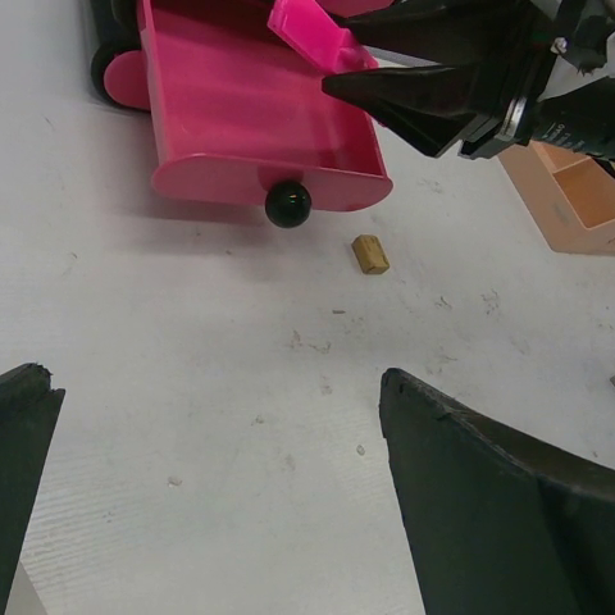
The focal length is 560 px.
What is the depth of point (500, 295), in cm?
54.5
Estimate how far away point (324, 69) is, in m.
0.318
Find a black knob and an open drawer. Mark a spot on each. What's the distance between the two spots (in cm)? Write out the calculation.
Black knob: at (287, 204), depth ≈ 35.3 cm
Open drawer: at (231, 115), depth ≈ 39.1 cm
Gap across the image ≈ 7.9 cm
Depth gap = 39.1 - 35.3 = 3.8 cm
Total distance = sqrt(gap across the image^2 + depth gap^2) = sqrt(7.9^2 + 3.8^2) = 8.8 cm
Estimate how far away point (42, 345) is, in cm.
31.8
